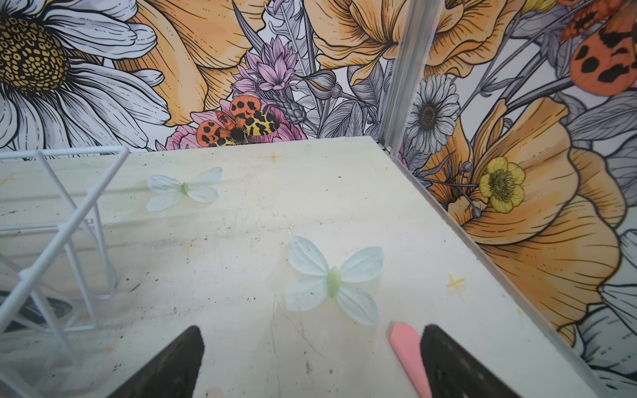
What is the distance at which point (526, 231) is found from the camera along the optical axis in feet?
0.851

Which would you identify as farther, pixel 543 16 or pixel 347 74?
pixel 347 74

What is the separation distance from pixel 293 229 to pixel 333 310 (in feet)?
0.332

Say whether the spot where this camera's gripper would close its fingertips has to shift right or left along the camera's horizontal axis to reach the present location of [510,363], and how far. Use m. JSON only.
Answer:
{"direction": "right", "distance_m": 0.158}

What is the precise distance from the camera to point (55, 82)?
1.050ft

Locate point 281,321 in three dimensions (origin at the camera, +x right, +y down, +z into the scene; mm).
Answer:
(-26, 87, 189)

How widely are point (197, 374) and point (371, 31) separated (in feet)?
1.521

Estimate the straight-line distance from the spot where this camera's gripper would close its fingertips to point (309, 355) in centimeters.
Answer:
9.3

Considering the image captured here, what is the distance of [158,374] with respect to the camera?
6.7 cm

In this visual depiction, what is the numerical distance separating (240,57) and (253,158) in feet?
0.483

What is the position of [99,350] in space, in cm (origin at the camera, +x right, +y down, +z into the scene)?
(-16.4, 10.0, 17.1)

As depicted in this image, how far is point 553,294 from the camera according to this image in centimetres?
24.0

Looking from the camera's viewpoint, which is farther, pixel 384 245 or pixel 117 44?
pixel 117 44

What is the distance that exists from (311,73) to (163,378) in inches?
16.66

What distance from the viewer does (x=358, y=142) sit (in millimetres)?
434

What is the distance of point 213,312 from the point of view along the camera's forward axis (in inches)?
7.58

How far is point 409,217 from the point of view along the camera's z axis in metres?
0.288

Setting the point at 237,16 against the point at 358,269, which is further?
the point at 237,16

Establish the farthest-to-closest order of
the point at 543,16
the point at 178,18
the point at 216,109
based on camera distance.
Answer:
1. the point at 216,109
2. the point at 178,18
3. the point at 543,16

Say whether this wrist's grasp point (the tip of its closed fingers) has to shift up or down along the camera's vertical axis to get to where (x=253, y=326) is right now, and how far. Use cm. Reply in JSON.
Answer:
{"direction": "down", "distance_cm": 3.9}

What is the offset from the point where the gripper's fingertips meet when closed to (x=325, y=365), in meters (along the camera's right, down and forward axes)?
(0.011, 0.058, 0.072)

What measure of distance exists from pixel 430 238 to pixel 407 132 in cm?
26.1

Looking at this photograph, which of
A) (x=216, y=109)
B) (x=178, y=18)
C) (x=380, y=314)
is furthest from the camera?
(x=216, y=109)

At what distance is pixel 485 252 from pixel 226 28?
1.570ft

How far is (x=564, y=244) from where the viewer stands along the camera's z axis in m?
0.227

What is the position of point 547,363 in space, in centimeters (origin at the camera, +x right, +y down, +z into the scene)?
(18.7, 11.3, 17.6)

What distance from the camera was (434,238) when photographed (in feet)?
0.868
